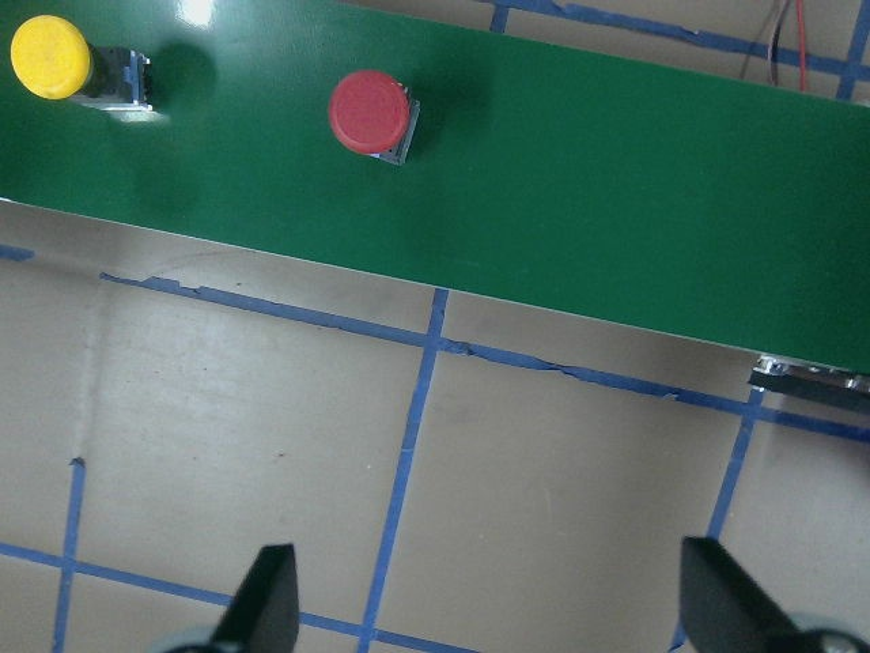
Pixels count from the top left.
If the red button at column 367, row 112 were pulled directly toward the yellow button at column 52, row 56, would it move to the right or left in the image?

Left.

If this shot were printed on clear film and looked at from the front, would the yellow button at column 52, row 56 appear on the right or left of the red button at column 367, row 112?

Left.

